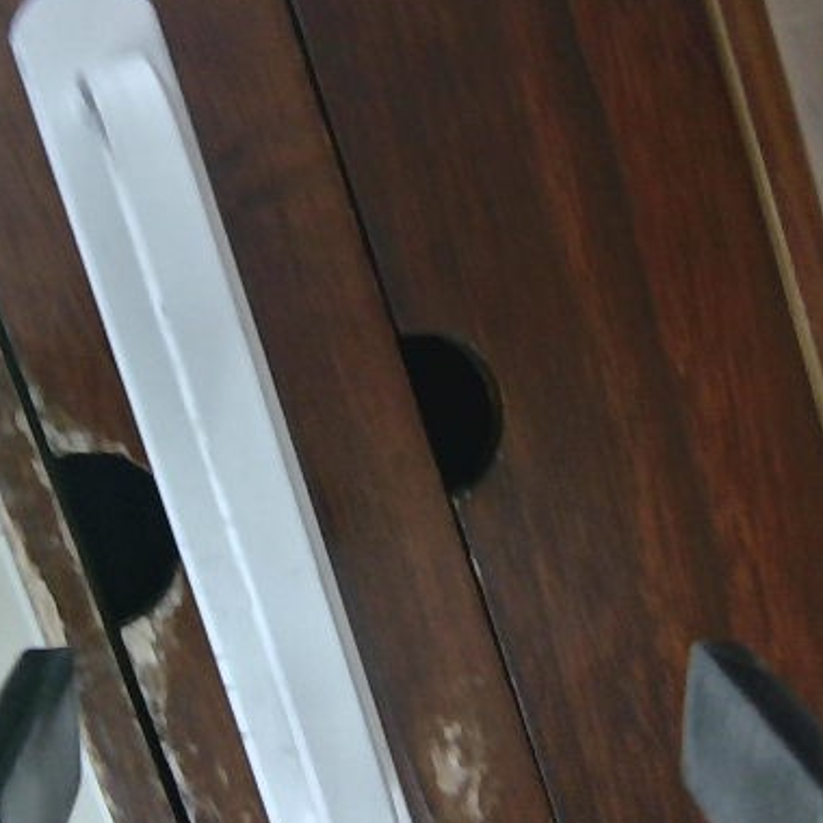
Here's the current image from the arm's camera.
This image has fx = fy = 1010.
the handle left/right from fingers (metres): left: 0.056
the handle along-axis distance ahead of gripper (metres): 0.063
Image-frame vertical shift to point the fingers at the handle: up
